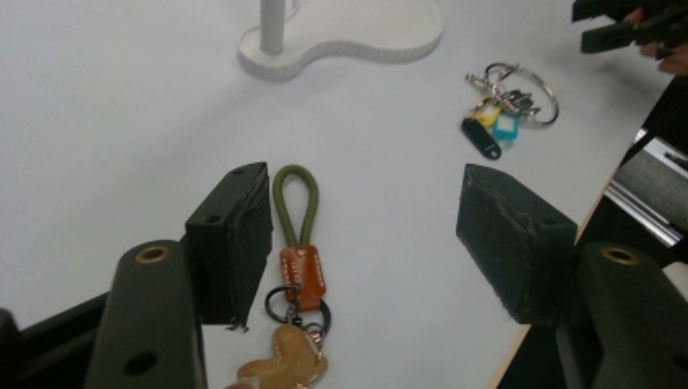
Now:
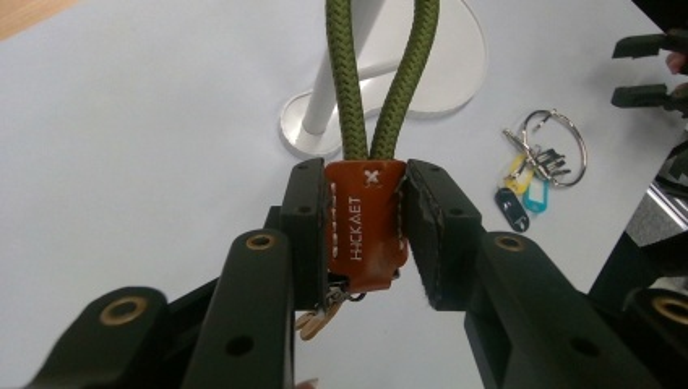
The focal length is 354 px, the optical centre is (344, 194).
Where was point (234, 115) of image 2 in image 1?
[196, 41]
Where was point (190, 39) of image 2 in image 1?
out of view
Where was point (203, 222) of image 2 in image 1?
[147, 116]
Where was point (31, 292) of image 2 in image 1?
out of view
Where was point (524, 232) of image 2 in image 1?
[498, 161]
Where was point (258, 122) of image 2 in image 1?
[219, 47]
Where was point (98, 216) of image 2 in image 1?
[40, 100]
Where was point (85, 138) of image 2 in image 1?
[48, 43]
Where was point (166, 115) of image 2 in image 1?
[131, 35]
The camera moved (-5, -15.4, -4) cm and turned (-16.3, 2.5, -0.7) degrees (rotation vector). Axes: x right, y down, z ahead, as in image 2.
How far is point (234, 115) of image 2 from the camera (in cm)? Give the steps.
Match in image 1: (196, 41)
Lens distortion: small
Corrected for the turn = (196, 41) rotated by (16.3, -2.5, 0.7) degrees = (149, -108)
Disparity in y = -108 - 115 = -223 px
Pixels from centre = -108 - 194 = -302 px
Depth = (focal length * move down - pixels from centre * move ahead) / disparity = (354 * (-15.4) - (-302) * (-4)) / (-223) = (-5451.6 - 1208) / (-223) = -6659.6 / (-223) = 29.9 cm
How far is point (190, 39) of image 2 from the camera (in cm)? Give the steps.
Match in image 1: out of view, so can't triangulate
Estimated depth ≈ 30.1 cm
